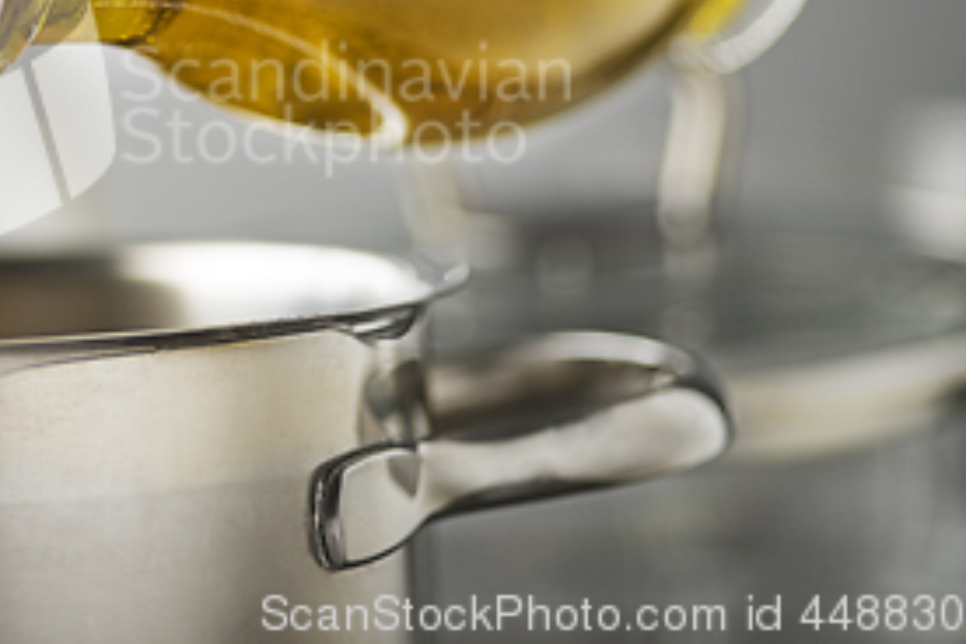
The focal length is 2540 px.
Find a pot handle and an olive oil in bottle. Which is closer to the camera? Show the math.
Pot handle: pixel (523, 435), depth ≈ 39.8 cm
Olive oil in bottle: pixel (351, 26), depth ≈ 47.6 cm
Comparison: 39.8 < 47.6
Answer: pot handle
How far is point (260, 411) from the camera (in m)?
0.365
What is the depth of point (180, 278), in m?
0.452
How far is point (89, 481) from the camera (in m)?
0.355
